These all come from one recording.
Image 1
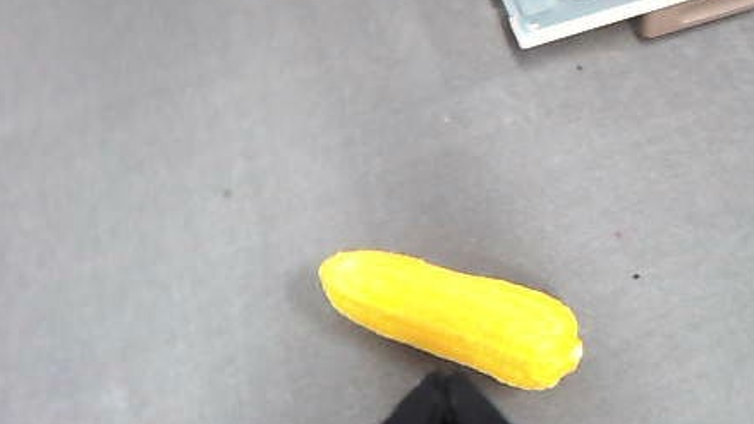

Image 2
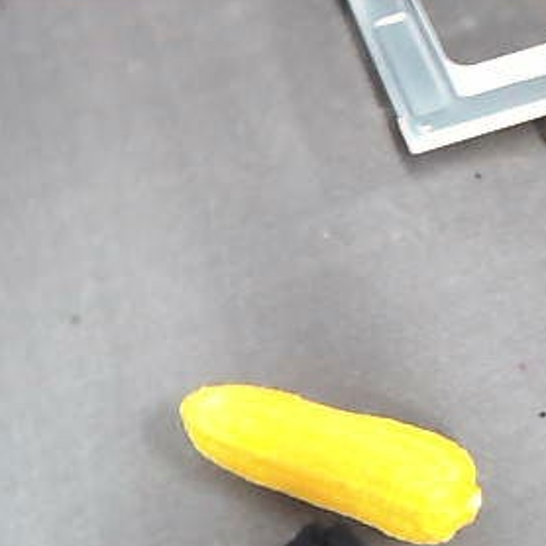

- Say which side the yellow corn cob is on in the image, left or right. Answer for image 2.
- right
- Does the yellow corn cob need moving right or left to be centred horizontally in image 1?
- left
